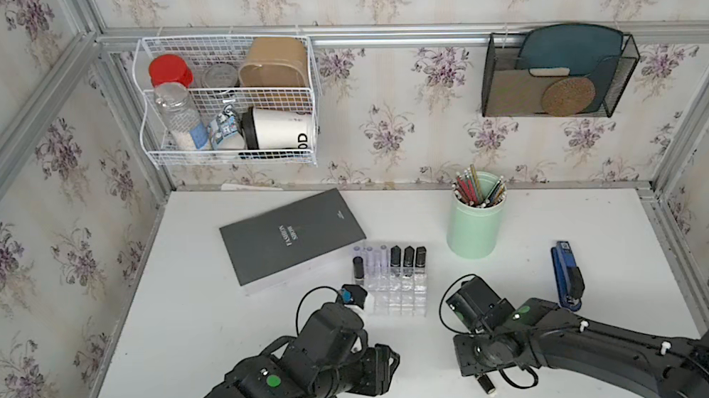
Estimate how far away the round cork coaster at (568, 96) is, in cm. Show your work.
Edges: (542, 103), (593, 89)
Real size ≈ 9.6 cm
Size in the image = √((593 − 542)² + (103 − 89)²) = 53 px
Focal length ≈ 520 px
Depth = focal length × real size ÷ size in the image = 520 × 9.6 ÷ 53 = 94.2 cm
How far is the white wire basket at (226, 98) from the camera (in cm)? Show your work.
Edges: (224, 35), (227, 160)
Real size ≈ 22.5 cm
Size in the image = √((227 − 224)² + (160 − 35)²) = 125 px
Depth = focal length × real size ÷ size in the image = 520 × 22.5 ÷ 125 = 93.6 cm
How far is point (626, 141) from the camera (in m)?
1.19
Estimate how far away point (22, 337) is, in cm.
80.4
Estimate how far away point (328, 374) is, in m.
0.64
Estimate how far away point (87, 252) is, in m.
0.97
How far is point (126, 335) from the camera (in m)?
0.99
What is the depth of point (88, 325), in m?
0.97
